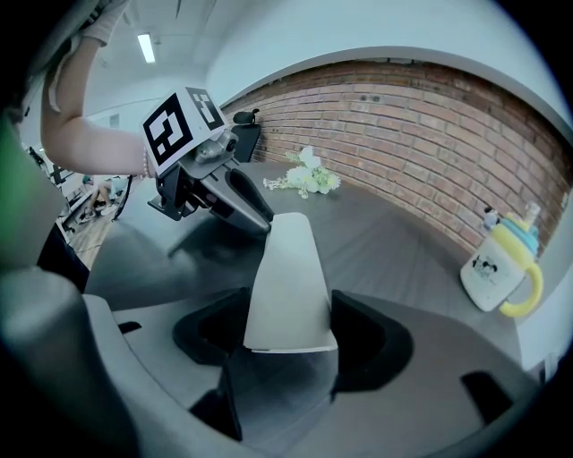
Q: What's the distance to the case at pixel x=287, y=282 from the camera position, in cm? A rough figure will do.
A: I'd estimate 10cm.
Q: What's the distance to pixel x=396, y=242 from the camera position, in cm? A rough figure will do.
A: I'd estimate 23cm.
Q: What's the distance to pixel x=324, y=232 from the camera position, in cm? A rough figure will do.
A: I'd estimate 23cm.
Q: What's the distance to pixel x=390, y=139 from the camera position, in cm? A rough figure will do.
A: I'd estimate 47cm.
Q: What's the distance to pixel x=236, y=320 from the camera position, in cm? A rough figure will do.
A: I'd estimate 7cm.
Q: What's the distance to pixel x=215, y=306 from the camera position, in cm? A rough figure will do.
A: I'd estimate 6cm.
